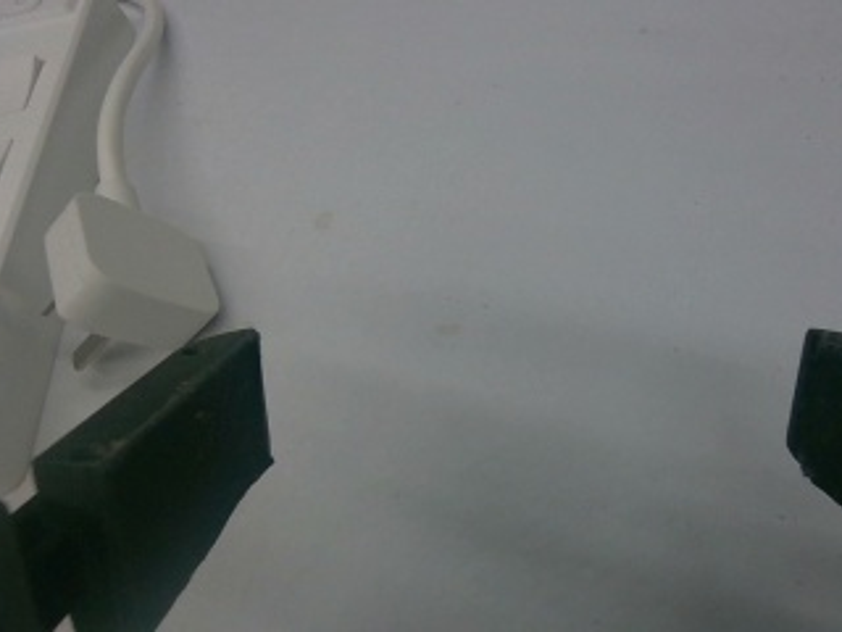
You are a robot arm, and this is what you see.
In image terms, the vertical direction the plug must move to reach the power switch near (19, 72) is up.
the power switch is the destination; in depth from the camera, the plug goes farther
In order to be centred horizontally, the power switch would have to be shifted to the right.
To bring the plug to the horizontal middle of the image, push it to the right.
